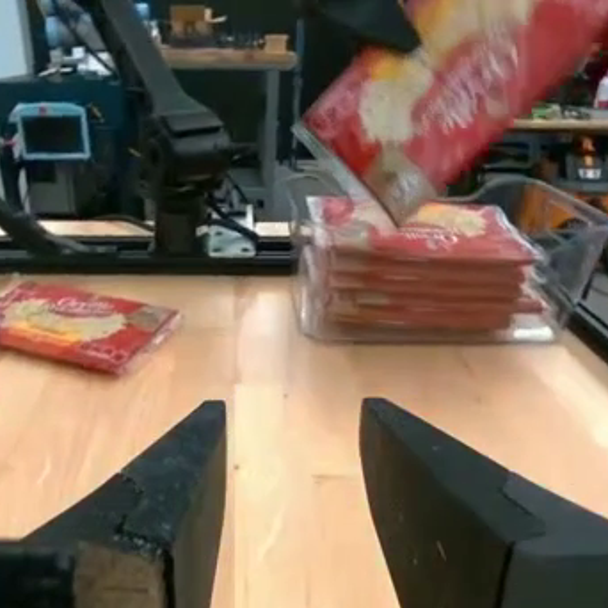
If a hand at the photo's centre retreats from the top popcorn bag @ (413, 112), does it go right or left?
left

Should someone push the red packet @ (80, 328) leftward, as the camera sees it, to bring it within the gripper's reach?
no

